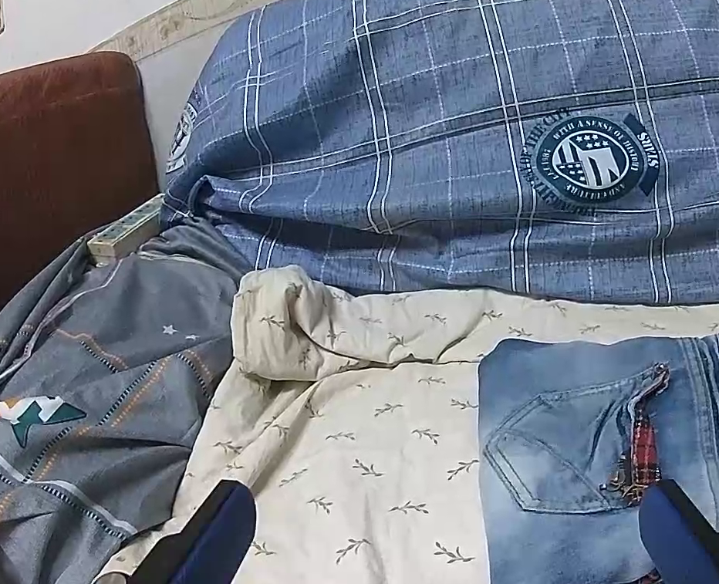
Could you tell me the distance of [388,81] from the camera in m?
0.537

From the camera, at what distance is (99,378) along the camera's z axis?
378 millimetres

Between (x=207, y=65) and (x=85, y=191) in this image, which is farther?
(x=85, y=191)

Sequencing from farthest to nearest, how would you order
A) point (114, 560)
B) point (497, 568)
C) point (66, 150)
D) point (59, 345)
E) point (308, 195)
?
point (66, 150)
point (308, 195)
point (59, 345)
point (114, 560)
point (497, 568)

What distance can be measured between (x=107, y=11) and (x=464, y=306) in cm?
110.0

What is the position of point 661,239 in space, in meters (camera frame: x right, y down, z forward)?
(0.317, -0.065, 0.429)

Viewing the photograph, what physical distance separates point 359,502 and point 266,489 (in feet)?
0.274

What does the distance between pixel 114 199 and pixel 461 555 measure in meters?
0.922

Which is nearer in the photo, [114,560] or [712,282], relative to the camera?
[114,560]

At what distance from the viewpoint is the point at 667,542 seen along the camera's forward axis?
0.074 m

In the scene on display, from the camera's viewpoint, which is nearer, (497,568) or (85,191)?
(497,568)

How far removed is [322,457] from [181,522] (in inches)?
5.01

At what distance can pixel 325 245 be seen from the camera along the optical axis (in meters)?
0.559

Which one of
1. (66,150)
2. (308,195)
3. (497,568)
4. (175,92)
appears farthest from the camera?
(175,92)

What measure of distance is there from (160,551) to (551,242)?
462 millimetres

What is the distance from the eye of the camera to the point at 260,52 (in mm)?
592

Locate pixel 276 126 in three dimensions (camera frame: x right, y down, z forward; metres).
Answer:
(-0.107, -0.204, 0.557)

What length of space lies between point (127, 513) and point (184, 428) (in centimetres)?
9.8

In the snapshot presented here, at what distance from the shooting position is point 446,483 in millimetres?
311

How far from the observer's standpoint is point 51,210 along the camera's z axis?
72.1 cm

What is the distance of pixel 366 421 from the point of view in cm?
39.5

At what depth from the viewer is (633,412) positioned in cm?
24.5

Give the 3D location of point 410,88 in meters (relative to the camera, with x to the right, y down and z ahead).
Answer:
(0.052, -0.246, 0.530)
